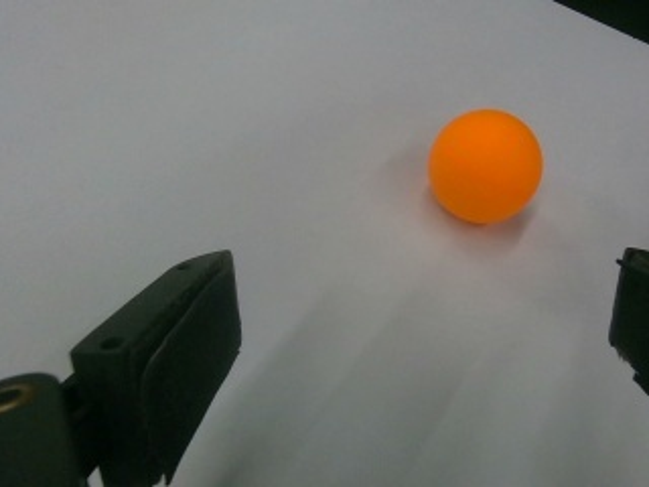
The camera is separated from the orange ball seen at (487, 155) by 14.1 cm.
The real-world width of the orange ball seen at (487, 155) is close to 3.7 cm.
